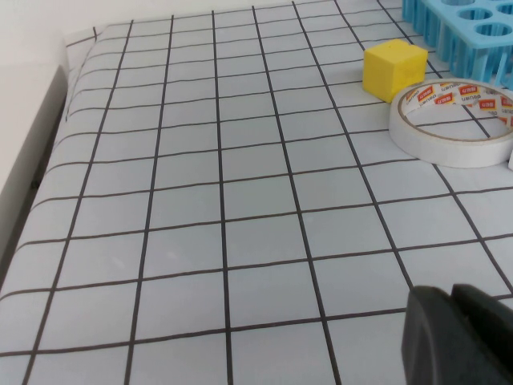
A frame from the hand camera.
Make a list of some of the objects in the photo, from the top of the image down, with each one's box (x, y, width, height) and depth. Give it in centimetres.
- blue plastic tube rack: [402, 0, 111, 90]; 37.4 cm
- yellow cube: [363, 39, 65, 64]; 39.1 cm
- white tape roll: [389, 79, 124, 89]; 34.4 cm

